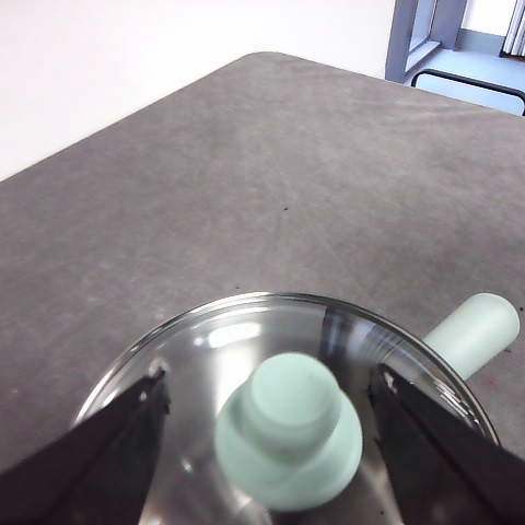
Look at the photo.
What distance is the lid near x=288, y=430 from the robot's fingertips? Tell me briefly.

Straight-line range from the fingertips to the lid near x=288, y=430: 1.3 inches.

